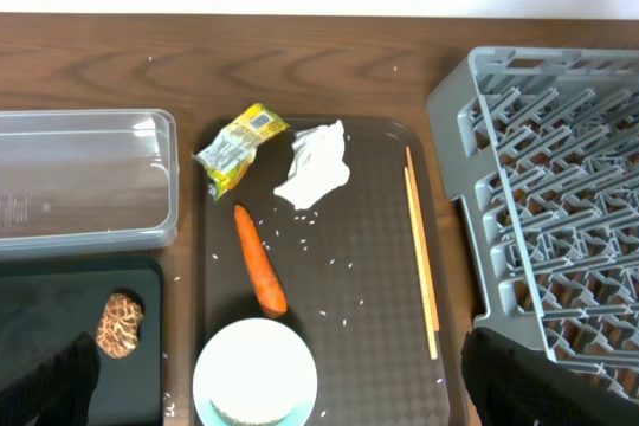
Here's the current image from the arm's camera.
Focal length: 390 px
Prompt: To line the hand up with the white bowl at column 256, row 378, how far left or right, and how far up or down, in cm?
Response: 2.5cm to the left / 25.5cm down.

Prompt: By how much, and which way, is the black tray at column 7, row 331 off to the side of the gripper, in cm?
Response: 28.4cm to the left.

Prompt: how far away is the white bowl from the camera in this shot
Give it in cm.
Response: 39.7cm.

Prompt: Would a 10cm advance of the TCP along its approach vector fall short of the black tray? Answer yes or no.
Response: Yes.

